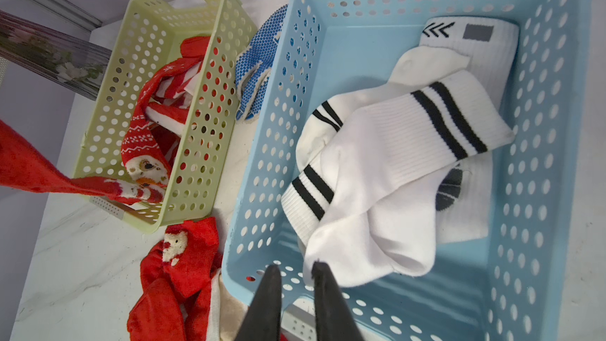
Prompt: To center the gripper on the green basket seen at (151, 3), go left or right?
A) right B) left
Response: B

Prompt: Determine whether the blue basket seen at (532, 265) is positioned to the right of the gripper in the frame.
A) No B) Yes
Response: B

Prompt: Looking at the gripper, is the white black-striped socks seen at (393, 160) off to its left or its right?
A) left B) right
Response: B

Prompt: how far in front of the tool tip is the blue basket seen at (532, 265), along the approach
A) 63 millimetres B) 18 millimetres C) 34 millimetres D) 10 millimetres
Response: C

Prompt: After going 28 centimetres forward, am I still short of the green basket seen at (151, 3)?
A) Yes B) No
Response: A

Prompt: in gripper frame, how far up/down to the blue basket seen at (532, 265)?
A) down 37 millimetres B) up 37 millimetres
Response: A

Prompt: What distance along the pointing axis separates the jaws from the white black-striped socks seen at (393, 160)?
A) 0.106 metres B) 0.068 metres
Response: A

